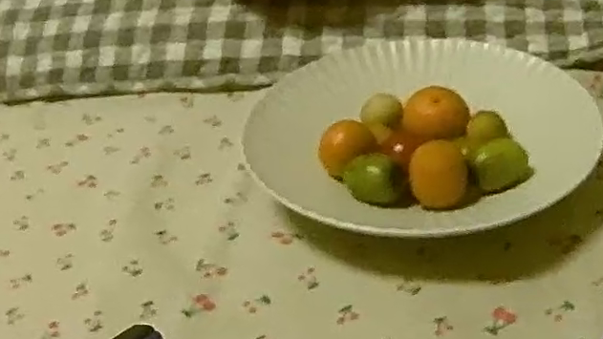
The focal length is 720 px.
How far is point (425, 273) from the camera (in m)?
0.366
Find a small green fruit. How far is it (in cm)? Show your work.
Position in the image: (371, 175)
Opposite edges: (342, 179), (401, 179)
Size in the image = 401 - 342 = 59 px
Physical size ≈ 3.4 cm
Distance = focal length * physical size / size in the image = 720 * 3.4 / 59 = 41.5 cm
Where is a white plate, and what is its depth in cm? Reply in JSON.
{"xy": [551, 115], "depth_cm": 43.3}
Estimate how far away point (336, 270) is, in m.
0.372
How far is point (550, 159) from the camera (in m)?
0.401
